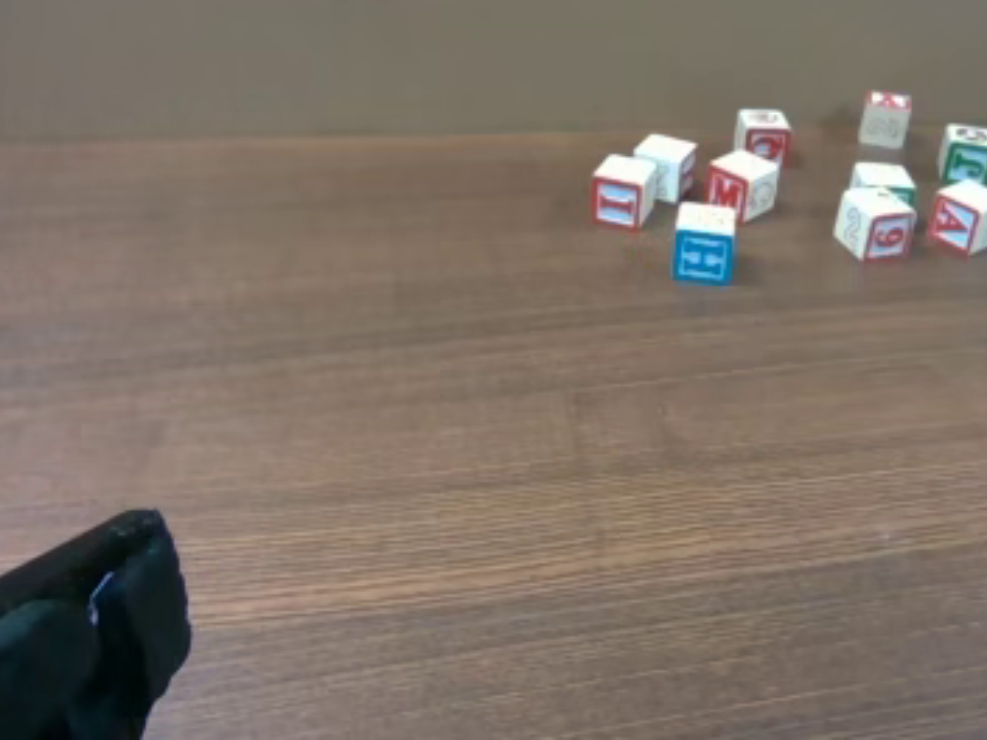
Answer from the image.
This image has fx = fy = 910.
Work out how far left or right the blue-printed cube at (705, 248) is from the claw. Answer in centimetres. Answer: right: 4.2 cm
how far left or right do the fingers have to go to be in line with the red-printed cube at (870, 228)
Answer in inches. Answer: right: 5.3 in
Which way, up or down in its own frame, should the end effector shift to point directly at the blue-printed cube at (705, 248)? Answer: down
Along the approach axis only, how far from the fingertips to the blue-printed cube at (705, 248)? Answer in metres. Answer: around 0.341 m
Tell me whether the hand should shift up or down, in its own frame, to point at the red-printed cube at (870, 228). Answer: down
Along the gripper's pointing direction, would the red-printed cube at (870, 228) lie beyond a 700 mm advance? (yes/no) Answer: no
